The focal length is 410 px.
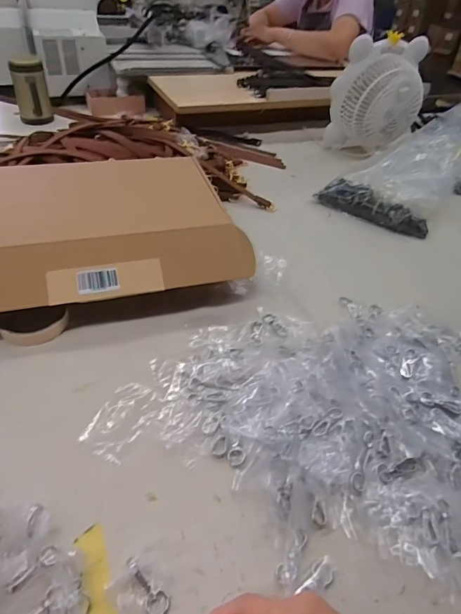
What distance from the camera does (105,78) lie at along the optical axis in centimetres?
128.2

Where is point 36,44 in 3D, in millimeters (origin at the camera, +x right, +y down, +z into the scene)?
(-546, -737, 1140)

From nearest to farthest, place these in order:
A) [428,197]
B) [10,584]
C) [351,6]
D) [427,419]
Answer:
[10,584], [427,419], [428,197], [351,6]

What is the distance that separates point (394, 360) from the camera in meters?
0.499

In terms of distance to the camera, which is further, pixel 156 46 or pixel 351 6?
pixel 351 6

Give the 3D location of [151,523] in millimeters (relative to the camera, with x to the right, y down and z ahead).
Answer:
(-69, 190, 356)

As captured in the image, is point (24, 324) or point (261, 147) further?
point (261, 147)

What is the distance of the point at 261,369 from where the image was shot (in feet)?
1.547

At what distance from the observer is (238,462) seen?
1.309ft

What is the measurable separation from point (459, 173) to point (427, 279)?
1.317ft

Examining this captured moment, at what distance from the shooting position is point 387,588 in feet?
1.094

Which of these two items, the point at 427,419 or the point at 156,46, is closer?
the point at 427,419

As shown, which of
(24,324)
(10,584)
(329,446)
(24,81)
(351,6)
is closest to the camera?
(10,584)

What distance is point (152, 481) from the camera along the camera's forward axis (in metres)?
0.384

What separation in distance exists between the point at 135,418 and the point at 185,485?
0.091 m

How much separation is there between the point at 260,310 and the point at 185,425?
211 mm

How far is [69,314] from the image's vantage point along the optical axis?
1.730ft

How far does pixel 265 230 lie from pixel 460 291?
0.361 metres

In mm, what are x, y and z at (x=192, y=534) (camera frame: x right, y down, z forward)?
(-33, 198, 353)

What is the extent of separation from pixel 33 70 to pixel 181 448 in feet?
3.675

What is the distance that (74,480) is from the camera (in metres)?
0.379

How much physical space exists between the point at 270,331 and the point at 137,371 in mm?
179

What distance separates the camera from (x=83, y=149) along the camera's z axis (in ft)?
2.542
